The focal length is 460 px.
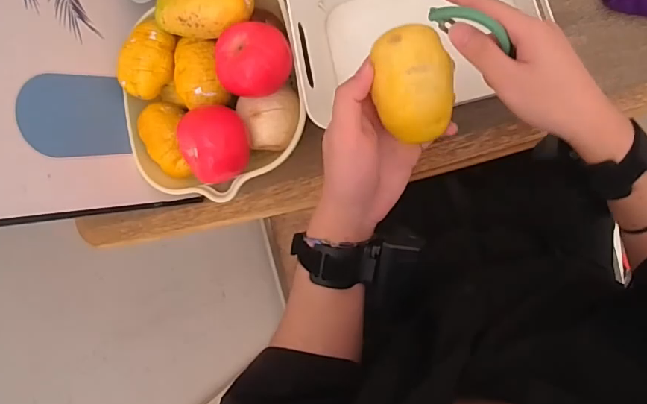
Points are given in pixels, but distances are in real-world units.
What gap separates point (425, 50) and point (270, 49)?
0.533 ft

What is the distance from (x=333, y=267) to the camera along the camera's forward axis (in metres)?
0.364

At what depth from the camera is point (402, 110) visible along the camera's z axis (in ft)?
1.027

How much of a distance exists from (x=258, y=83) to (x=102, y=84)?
0.685 feet

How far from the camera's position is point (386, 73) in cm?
30.9

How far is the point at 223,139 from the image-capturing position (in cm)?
43.0

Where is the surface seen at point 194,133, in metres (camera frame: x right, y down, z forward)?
(-0.126, -0.062, 0.431)

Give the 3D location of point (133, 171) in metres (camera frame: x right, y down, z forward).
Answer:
(-0.216, -0.026, 0.491)

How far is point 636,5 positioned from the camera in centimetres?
38.9

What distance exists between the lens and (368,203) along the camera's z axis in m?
0.352

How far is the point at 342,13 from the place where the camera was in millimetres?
495

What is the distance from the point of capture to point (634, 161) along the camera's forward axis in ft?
0.877

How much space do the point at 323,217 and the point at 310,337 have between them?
4.12 inches

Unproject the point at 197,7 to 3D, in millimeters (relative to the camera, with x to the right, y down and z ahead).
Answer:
(-130, -185, 416)

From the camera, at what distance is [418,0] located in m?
0.478
